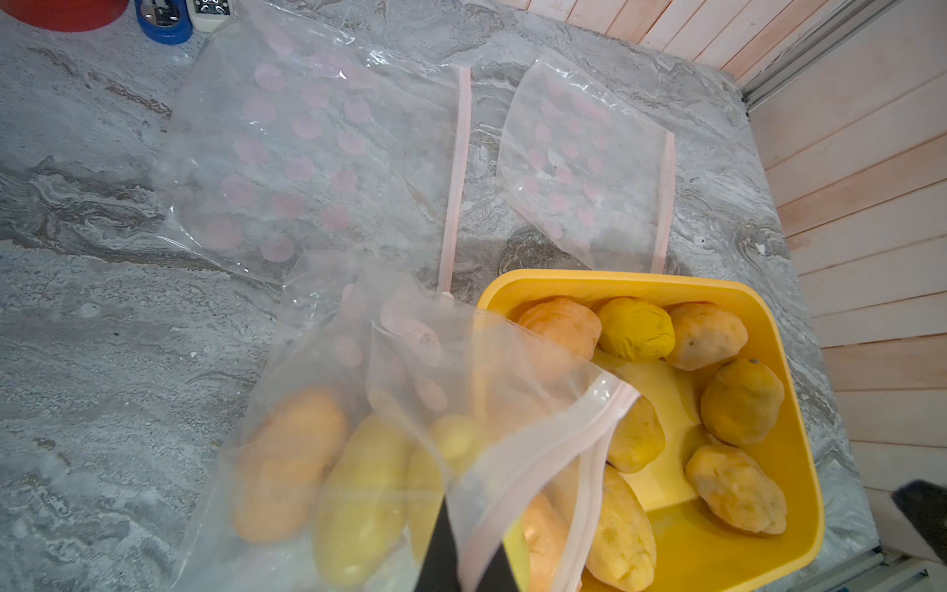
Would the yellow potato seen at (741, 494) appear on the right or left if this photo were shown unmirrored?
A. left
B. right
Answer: B
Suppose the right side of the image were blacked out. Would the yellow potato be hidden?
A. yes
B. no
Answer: A
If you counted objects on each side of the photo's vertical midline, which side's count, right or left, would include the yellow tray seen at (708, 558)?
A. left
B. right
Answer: B
